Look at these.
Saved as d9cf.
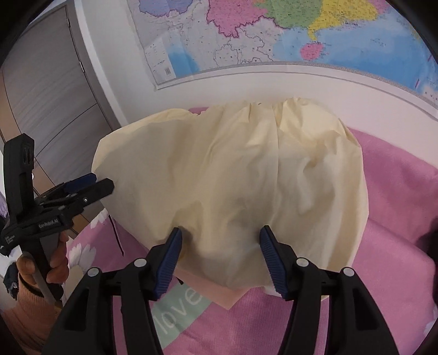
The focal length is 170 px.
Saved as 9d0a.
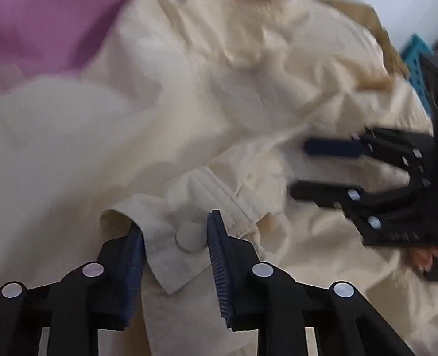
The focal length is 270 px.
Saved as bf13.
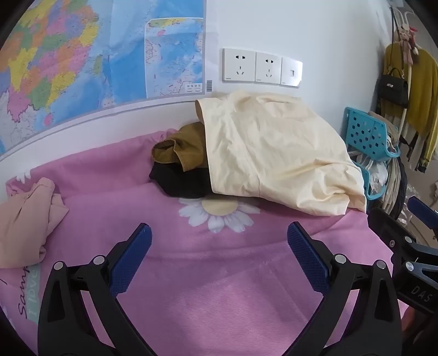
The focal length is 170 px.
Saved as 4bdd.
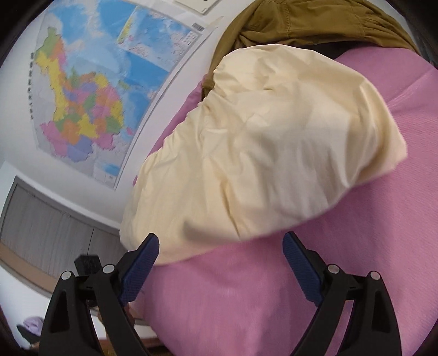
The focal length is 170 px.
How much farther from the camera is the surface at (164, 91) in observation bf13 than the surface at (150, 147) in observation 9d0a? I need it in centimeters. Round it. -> 16 cm.
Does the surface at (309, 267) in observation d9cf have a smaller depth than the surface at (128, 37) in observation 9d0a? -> Yes.
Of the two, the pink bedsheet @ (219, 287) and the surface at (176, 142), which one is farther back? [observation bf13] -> The surface at (176, 142).
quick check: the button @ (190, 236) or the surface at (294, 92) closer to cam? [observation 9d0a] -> The button @ (190, 236).
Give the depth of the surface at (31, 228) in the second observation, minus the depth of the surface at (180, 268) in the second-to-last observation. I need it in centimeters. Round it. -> -8 cm.
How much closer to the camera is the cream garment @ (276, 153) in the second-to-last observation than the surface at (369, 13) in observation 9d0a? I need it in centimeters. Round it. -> 9 cm.
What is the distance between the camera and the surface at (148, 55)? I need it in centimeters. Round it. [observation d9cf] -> About 35 cm.
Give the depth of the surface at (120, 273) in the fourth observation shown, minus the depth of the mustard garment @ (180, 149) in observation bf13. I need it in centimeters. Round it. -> -22 cm.
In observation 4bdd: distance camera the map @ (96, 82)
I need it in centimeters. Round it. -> About 31 cm.
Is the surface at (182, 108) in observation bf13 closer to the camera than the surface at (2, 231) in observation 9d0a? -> No.
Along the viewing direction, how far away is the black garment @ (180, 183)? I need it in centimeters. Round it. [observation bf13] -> About 28 cm.
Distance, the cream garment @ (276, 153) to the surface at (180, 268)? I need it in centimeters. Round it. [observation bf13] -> About 23 cm.
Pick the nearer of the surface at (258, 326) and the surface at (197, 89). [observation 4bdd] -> The surface at (258, 326).
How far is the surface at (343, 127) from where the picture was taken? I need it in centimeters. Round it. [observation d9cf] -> About 15 cm.
